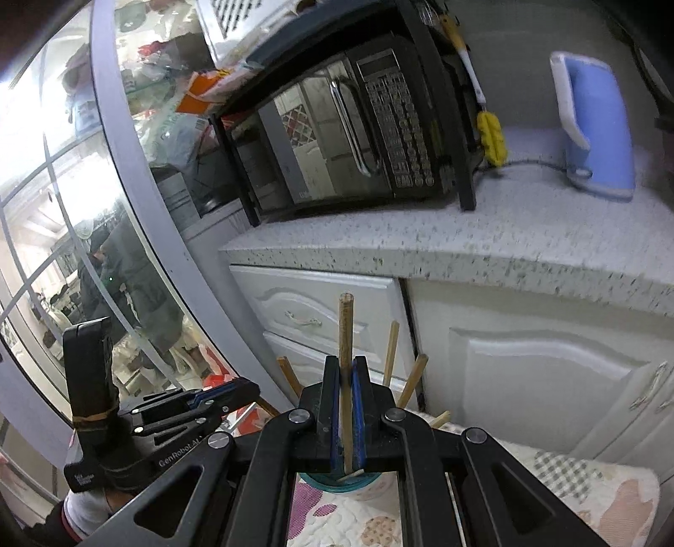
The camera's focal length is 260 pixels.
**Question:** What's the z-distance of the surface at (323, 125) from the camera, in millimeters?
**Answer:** 341 millimeters

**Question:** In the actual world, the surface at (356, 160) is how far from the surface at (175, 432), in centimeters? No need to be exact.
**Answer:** 37 centimeters

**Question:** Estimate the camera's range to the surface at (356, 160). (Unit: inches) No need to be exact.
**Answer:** 13 inches

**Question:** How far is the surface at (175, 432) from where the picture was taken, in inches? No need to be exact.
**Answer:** 5 inches

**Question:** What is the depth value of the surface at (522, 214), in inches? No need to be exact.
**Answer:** 10 inches

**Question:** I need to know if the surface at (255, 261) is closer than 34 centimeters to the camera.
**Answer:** no

